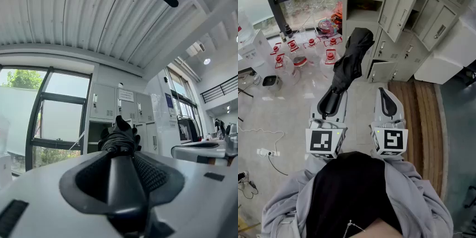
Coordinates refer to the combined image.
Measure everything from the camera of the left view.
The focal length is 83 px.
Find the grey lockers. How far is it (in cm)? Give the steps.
Pixel: (108, 108)
Edge pixels: (92, 101), (115, 103)
Span in pixels = sqrt((115 - 92)^2 + (103 - 101)^2) = 23 px
Physical span ≈ 25.7 cm
Distance = focal length * physical span / span in pixels = 83 * 25.7 / 23 = 92.7 cm
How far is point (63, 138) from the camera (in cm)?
126.0
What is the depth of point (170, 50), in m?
1.199
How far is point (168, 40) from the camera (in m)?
1.188
